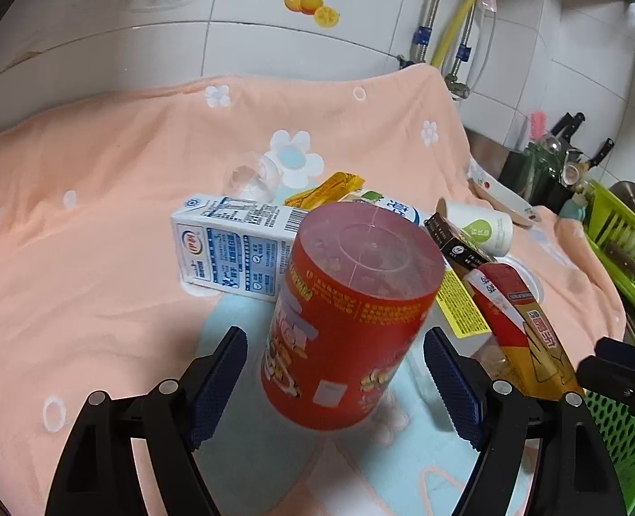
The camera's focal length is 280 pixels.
the point at [348, 397] or the point at [117, 366] in front = The point at [348, 397].
depth of the point at [363, 333] = 8.4 cm.
the point at [157, 356] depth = 15.6 cm.
estimated 3D distance, the point at [157, 356] to the point at [554, 319] = 40.4 cm.
